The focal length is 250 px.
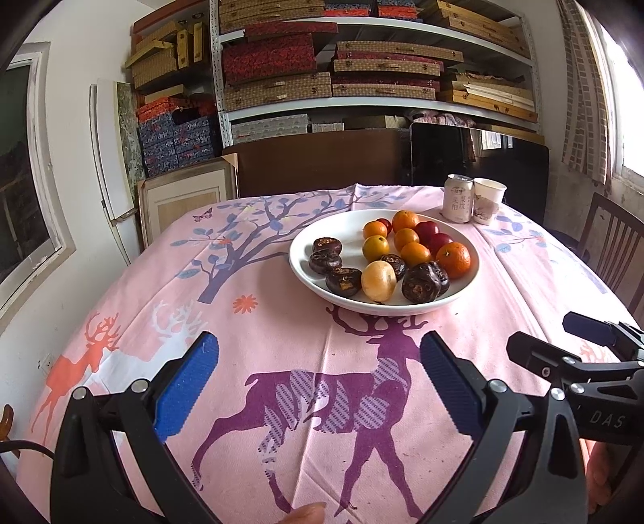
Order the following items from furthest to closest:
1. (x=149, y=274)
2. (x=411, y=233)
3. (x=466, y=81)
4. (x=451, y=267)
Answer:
(x=466, y=81) > (x=149, y=274) > (x=411, y=233) > (x=451, y=267)

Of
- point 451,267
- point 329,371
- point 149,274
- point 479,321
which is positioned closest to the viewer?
point 329,371

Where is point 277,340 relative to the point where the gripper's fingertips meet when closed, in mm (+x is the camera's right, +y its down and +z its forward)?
(-41, 40, 106)

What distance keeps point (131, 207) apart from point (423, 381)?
159.0cm

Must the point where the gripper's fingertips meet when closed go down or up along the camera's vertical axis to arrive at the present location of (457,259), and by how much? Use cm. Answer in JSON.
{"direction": "up", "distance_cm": 4.1}

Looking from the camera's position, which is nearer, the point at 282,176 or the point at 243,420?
the point at 243,420

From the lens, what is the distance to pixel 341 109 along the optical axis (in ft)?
3.910

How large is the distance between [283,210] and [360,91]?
863 mm

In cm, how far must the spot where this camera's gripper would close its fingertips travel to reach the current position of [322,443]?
9.6

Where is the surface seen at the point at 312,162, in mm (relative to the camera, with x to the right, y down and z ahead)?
(-28, -495, 1120)

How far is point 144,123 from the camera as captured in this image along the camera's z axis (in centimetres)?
103.5

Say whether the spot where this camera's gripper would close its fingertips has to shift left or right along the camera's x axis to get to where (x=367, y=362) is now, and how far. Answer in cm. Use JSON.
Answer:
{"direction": "right", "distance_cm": 4.4}

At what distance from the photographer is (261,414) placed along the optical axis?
169 millimetres

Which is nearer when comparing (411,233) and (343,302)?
(343,302)

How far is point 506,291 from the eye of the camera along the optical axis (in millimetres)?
253

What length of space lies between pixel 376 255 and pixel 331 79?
1094 millimetres

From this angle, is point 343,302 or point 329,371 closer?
point 329,371

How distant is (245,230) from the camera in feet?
1.546

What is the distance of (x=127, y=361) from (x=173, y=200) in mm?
1183

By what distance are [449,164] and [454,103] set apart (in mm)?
359

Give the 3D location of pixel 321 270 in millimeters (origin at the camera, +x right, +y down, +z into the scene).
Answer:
(3, 6, 298)

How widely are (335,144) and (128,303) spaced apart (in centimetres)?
107.9

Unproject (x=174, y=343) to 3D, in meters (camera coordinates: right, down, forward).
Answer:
(-0.161, 0.087, 0.234)

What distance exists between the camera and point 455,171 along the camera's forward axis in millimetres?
1017

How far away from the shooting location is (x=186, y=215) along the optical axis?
603 mm

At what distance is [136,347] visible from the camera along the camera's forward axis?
0.221m

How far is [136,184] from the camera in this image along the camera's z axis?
3.752ft
